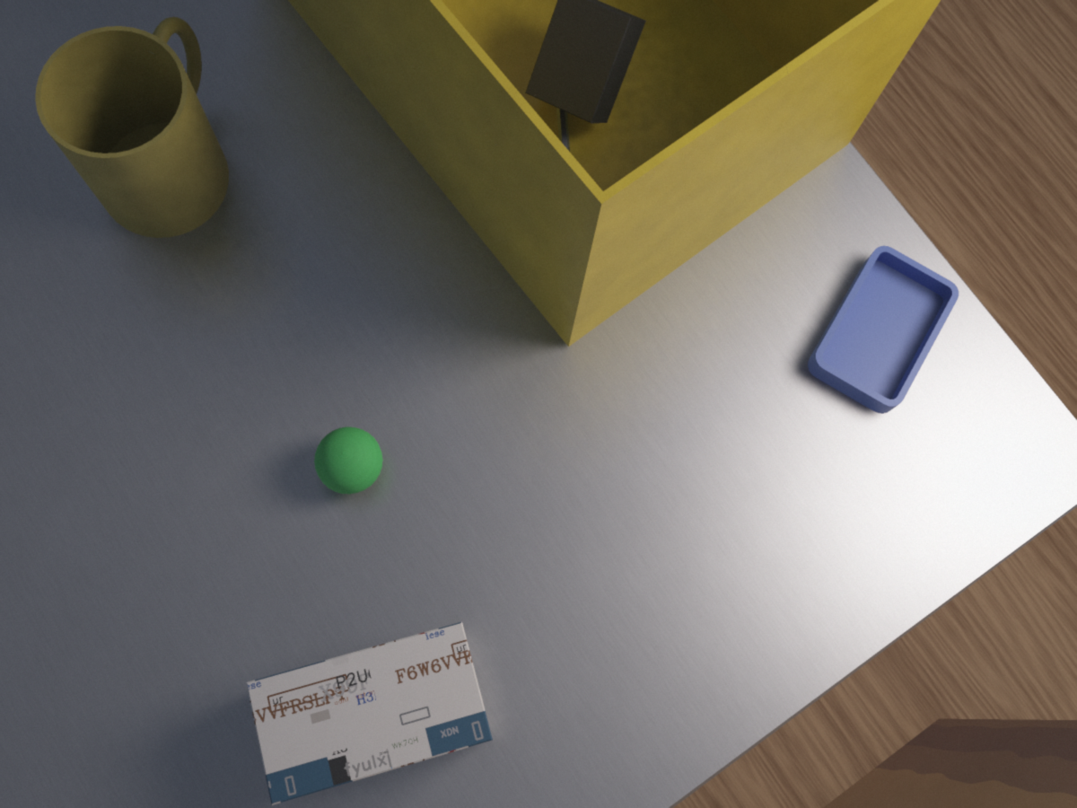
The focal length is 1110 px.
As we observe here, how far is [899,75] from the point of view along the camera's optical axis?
1584 mm

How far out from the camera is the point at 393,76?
2.326 feet

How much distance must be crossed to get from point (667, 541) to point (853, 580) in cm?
12.4

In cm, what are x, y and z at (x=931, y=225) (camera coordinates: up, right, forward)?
(24.5, 54.1, 152.3)

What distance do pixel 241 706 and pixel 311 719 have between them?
0.290 feet

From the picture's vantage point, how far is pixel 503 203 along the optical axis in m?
0.679

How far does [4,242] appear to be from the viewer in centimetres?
75.5

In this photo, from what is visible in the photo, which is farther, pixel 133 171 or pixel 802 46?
pixel 802 46

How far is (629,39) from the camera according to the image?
0.744m

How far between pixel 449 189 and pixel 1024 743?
772 millimetres

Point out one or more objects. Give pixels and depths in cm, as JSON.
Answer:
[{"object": "mug", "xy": [126, 111], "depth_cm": 75.6}, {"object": "box", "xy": [367, 712], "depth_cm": 61.7}]

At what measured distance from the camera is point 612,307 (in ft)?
2.439

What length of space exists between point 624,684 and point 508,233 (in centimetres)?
29.5

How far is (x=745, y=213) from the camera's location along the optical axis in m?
0.772

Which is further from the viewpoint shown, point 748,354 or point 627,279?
point 748,354

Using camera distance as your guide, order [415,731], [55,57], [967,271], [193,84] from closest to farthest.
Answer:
[415,731]
[55,57]
[193,84]
[967,271]

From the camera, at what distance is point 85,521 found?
707 mm

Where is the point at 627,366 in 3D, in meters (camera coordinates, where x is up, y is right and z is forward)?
(0.025, 0.061, 0.753)
